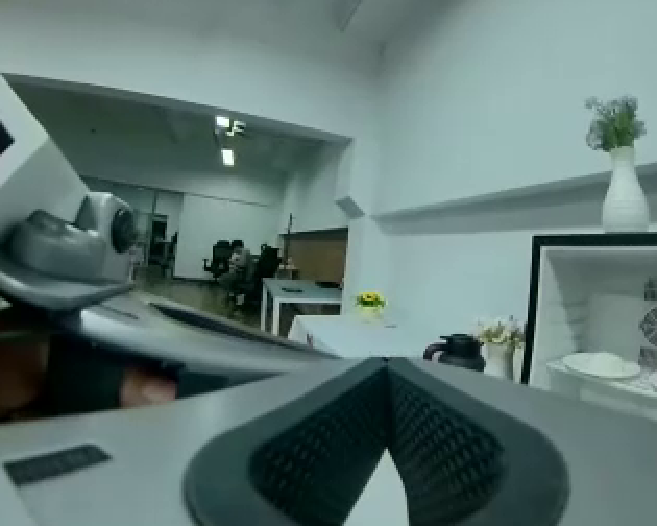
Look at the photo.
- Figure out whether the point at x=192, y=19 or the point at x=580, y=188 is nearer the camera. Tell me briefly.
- The point at x=580, y=188 is nearer the lens.
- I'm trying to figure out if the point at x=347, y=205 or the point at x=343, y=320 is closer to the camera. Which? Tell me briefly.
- The point at x=343, y=320, by the look of it.
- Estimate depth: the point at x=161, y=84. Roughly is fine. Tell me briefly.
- 2.1 metres, roughly.
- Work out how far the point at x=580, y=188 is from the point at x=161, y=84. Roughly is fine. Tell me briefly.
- Somewhere around 2.7 metres.
